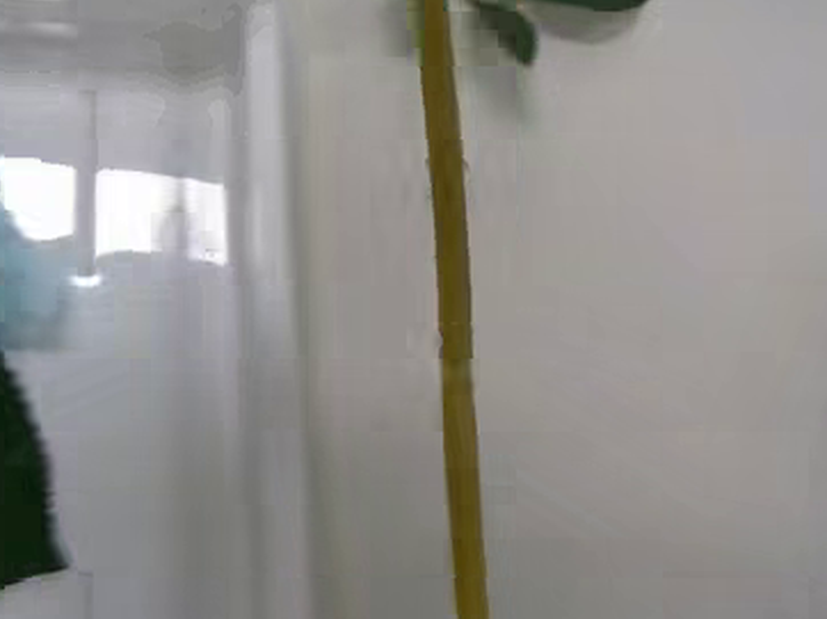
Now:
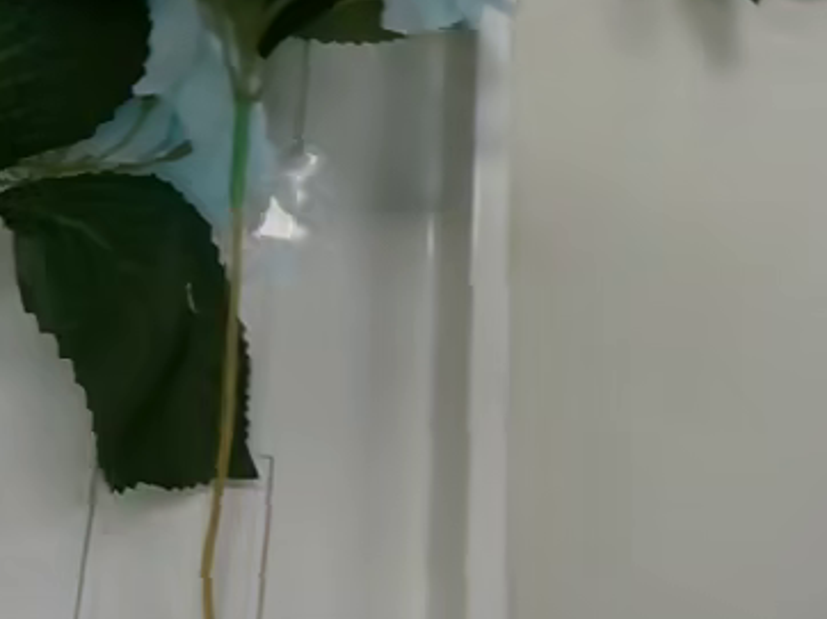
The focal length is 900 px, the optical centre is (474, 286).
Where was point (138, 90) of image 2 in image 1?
out of view
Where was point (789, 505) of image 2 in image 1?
[605, 533]
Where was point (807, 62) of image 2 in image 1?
[597, 105]
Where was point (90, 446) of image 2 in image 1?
out of view
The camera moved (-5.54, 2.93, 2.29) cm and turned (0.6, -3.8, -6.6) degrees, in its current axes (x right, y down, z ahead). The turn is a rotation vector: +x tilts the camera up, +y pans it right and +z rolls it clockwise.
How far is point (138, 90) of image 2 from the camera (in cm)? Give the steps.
In image 1: out of view, so can't triangulate
Depth ≈ 25.1 cm
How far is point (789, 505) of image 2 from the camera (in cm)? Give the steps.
In image 1: (605, 533)
Lens distortion: small
Corrected for the turn = (605, 533) rotated by (-0.6, 3.8, 6.6) degrees = (637, 563)
Shift in x = 637 − 789 = -152 px
Pixels from centre = 637 − 474 = 163 px
Depth = (focal length × move right − pixels from centre × move ahead) ÷ shift = (900 × (-5.54) − 163 × 2.29) ÷ (-152) = (-4986 − 373.27) ÷ (-152) = -5359.27 ÷ (-152) = 35.3 cm
